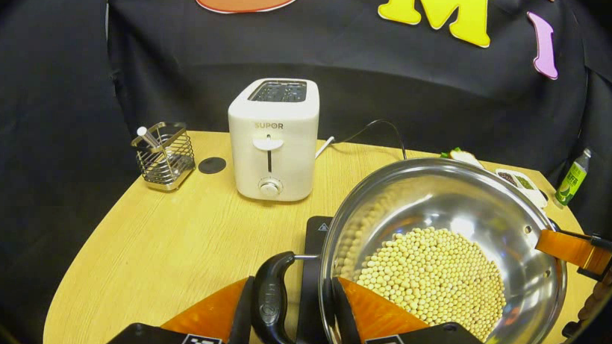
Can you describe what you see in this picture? A light wooden table in front of a black cloth backdrop holds a white appliance, a wire utensil holder and a green bottle, while a shiny metal pan full of small yellowish beans is tilted in front of me near orange gripper fingers.
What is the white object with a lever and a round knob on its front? It is a toaster.
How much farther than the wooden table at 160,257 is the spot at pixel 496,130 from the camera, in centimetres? 32.8
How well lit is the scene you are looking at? Brightly lit and mostly clear.
